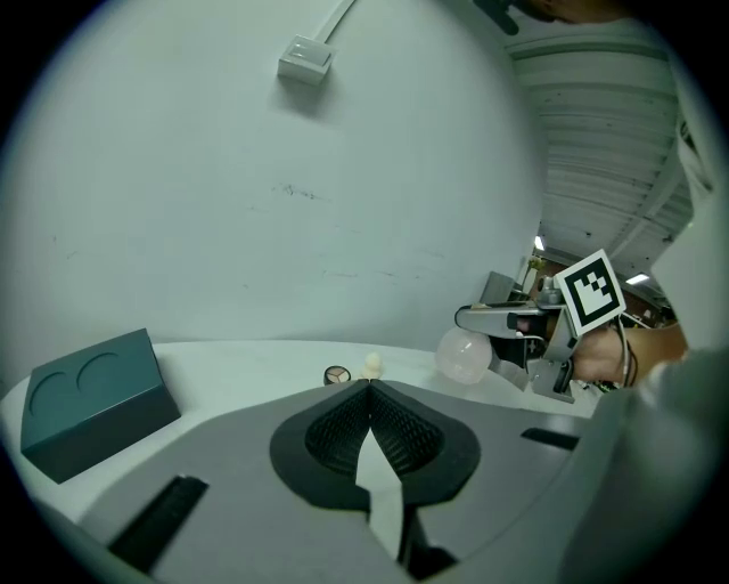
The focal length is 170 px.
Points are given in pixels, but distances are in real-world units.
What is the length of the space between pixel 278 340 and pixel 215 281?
7.32 inches

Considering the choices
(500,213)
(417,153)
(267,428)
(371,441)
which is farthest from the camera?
(500,213)

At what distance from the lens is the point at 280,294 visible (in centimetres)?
33.6

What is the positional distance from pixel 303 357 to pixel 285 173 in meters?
0.365

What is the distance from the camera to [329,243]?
35.0cm

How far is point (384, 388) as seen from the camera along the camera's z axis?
9.0cm

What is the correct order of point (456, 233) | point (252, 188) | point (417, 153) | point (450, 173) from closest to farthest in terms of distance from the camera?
point (252, 188) → point (417, 153) → point (450, 173) → point (456, 233)

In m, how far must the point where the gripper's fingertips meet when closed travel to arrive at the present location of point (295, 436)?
0.071

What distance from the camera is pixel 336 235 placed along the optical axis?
1.152 ft

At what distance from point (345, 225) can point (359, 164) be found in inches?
5.28

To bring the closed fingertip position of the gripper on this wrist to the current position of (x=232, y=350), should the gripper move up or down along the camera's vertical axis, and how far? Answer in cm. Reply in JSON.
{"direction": "down", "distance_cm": 6.4}

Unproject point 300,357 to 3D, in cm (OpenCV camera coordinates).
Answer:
(-14.1, 13.7, 34.2)

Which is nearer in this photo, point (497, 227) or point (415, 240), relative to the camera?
point (415, 240)

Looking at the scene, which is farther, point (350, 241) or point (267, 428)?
point (350, 241)

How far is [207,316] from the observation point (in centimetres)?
27.0

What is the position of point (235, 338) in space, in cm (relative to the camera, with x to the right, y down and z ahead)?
(-28.3, 9.7, 31.3)

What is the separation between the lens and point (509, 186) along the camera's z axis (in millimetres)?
651

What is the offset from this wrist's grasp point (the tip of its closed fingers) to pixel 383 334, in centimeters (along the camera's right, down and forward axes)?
(4.5, 7.8, 42.6)

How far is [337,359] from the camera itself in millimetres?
367

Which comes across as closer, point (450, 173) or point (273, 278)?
point (273, 278)

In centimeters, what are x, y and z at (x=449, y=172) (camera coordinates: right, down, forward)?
(25.3, -36.9, 43.4)

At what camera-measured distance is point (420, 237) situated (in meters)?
0.471

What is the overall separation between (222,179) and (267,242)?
0.452ft

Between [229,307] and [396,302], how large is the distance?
16.88 inches

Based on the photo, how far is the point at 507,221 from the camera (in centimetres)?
74.3

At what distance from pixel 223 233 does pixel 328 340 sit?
1.105ft

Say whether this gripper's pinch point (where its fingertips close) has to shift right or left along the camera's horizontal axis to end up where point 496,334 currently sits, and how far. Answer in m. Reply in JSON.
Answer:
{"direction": "right", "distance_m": 0.148}
